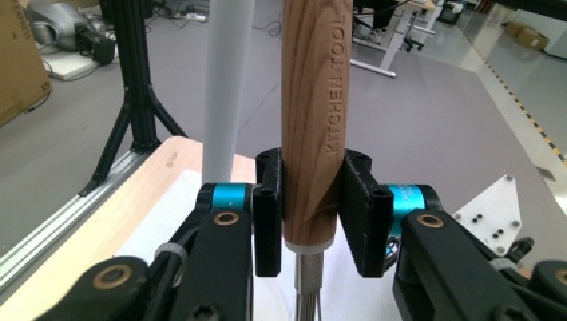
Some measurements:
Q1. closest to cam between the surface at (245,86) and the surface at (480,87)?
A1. The surface at (245,86) is closer to the camera.

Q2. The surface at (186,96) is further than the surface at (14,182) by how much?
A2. Roughly 73 centimeters farther from the camera.

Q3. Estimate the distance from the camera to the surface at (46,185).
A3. About 115 centimeters.

